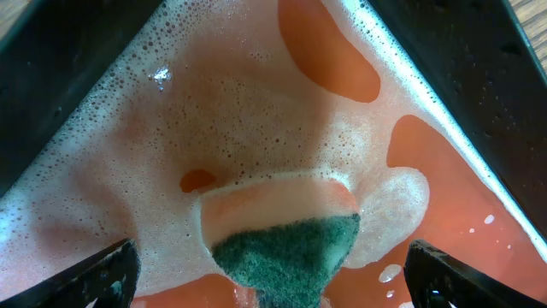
Q1. Can you tell how far point (x=450, y=219) is from the camera? Measure in cm. Digits only.
A1. 12.9

Q2. camera to point (x=415, y=140) distance pls
Measure in cm. Digits only.
A2. 11.3

Q3. How far into the scene is point (x=349, y=172), counting from the camera? Measure in cm. Digits only.
A3. 11.1

Q4. Is point (x=262, y=74) set back farther from the camera than point (x=491, y=202)?
A4. no

Q5. What distance separates point (x=389, y=192) from the camera? Measure in cm. Digits only.
A5. 11.7

Q6. how far away is point (x=307, y=108) from the camera in this shot
Measure in cm. Digits only.
A6. 9.9

